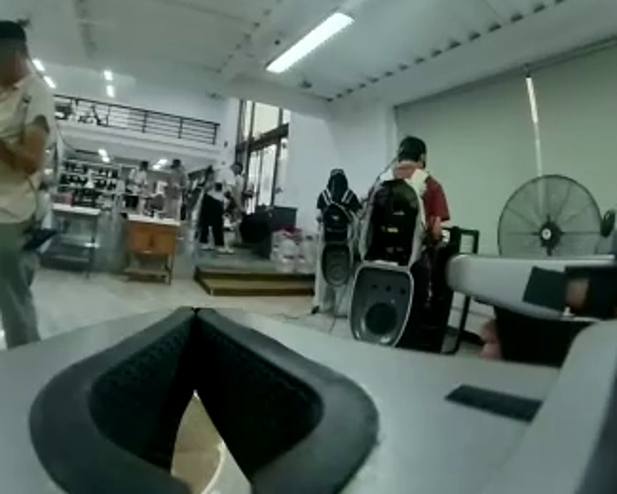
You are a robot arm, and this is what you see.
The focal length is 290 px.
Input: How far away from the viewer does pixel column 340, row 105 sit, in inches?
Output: 165.9 inches
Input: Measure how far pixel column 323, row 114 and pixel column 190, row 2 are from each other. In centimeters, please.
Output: 282.5 centimeters
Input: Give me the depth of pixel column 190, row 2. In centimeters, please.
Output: 178.6 centimeters
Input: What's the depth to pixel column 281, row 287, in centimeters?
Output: 374.9 centimeters
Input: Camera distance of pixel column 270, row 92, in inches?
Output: 147.8 inches
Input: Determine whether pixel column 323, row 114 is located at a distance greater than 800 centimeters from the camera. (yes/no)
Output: no
